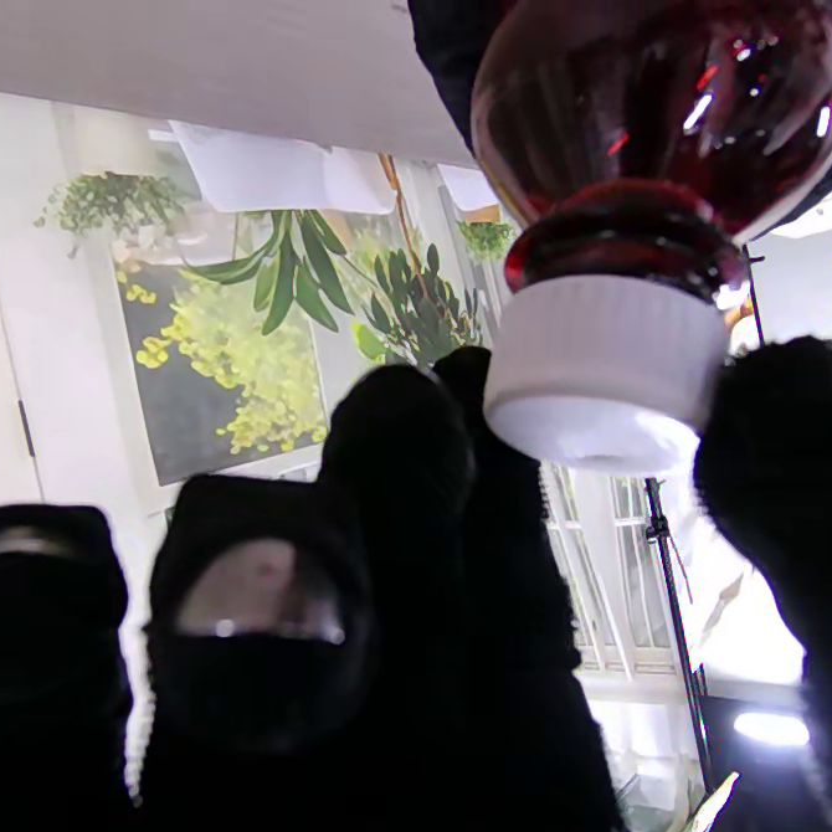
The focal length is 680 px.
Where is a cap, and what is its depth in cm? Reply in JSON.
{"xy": [604, 374], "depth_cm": 8.0}
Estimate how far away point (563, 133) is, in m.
0.10
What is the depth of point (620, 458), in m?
0.09
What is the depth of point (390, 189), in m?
0.82
